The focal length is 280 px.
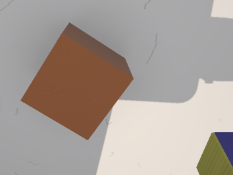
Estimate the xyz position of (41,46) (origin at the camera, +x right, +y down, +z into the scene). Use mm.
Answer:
(-49, -27, 180)

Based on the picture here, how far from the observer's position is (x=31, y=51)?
0.181 metres

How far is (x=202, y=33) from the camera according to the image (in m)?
0.186

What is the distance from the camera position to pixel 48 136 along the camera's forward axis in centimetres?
20.4

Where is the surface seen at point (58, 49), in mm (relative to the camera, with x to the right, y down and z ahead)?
(-29, -19, 139)

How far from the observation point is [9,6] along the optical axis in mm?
170

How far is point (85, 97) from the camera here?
0.487 ft

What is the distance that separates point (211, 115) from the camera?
0.677ft

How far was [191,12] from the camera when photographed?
0.593ft

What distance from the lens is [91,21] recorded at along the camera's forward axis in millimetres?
178

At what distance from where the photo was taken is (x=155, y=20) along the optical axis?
0.593 feet
